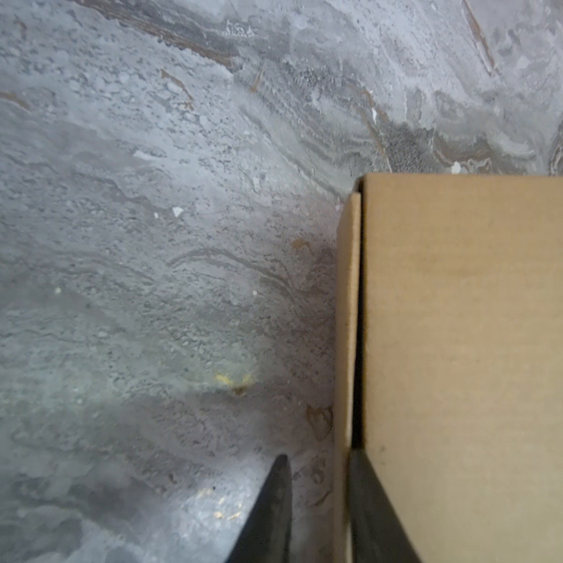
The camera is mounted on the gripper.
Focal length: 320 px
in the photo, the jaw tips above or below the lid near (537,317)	below
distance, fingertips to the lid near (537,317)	8 centimeters
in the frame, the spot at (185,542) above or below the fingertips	below
